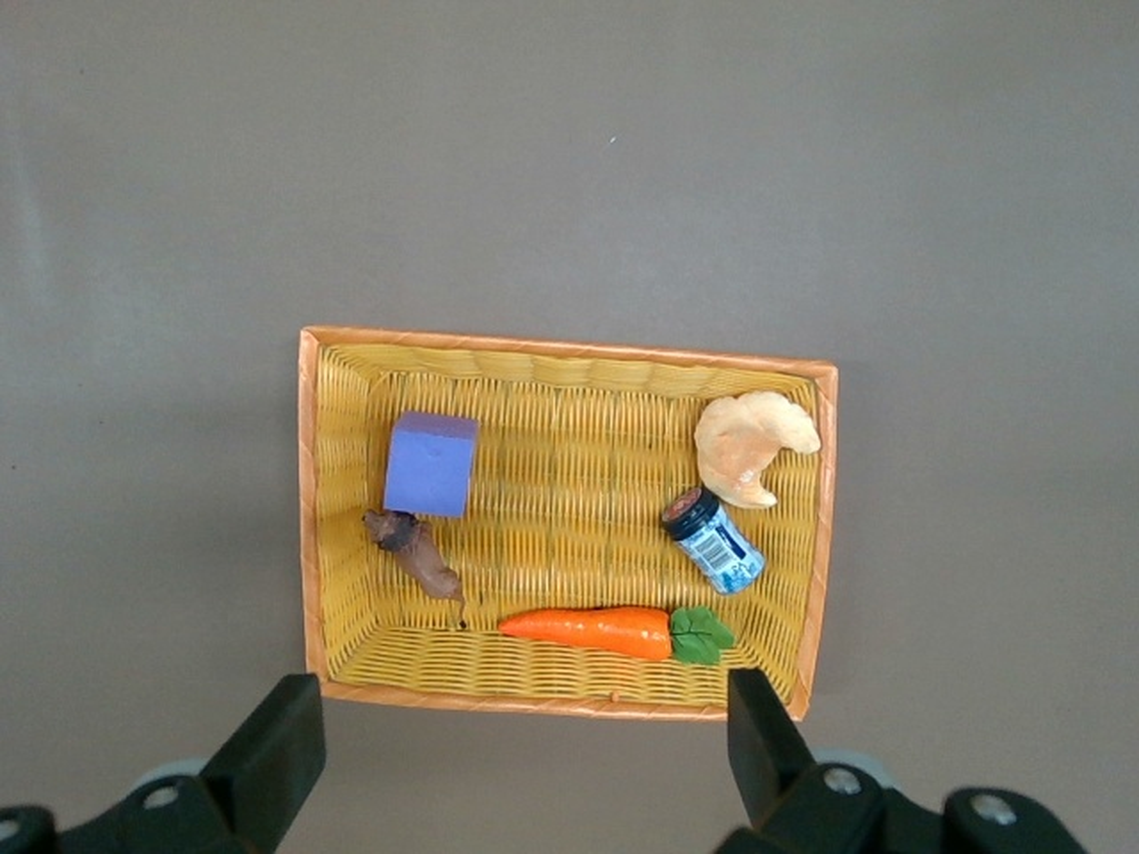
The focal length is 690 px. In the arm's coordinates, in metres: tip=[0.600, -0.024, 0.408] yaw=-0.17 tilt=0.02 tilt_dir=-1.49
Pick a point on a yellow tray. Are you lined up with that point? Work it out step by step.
Yellow tray: pixel (582, 454)
Going straight down, the gripper lands at: (553, 437)
Error right in the image ~ 0.024 m
Error up in the image ~ -0.014 m
Image right, in the arm's axes = (cos(yaw), sin(yaw)) = (cos(-0.17), sin(-0.17)) = (0.986, -0.169)
Image up, in the arm's axes = (-sin(yaw), cos(yaw)) = (0.169, 0.986)
Move = error right * image right + error up * image up = 0.024 * (0.986, -0.169) + (-0.014) * (0.169, 0.986) = (0.021, -0.018) m
Target = tip + move = (0.600, -0.024) + (0.021, -0.018) = (0.621, -0.042) m
Distance to move = sqrt(0.021**2 + (-0.018)**2) = 0.028 m
Lined up (within 0.02 m)? 0.028 >= 0.02, so no
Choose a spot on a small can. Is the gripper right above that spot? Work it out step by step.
Small can: pixel (694, 520)
Going straight down, the gripper lands at: (553, 437)
Error right in the image ~ 0.110 m
Error up in the image ~ -0.060 m
Image right, in the arm's axes = (cos(yaw), sin(yaw)) = (cos(-0.17), sin(-0.17)) = (0.986, -0.169)
Image up, in the arm's axes = (-sin(yaw), cos(yaw)) = (0.169, 0.986)
Move = error right * image right + error up * image up = 0.110 * (0.986, -0.169) + (-0.060) * (0.169, 0.986) = (0.098, -0.078) m
Target = tip + move = (0.600, -0.024) + (0.098, -0.078) = (0.698, -0.102) m
Distance to move = sqrt(0.098**2 + (-0.078)**2) = 0.125 m
Lined up (within 0.02 m)? 0.125 >= 0.02, so no
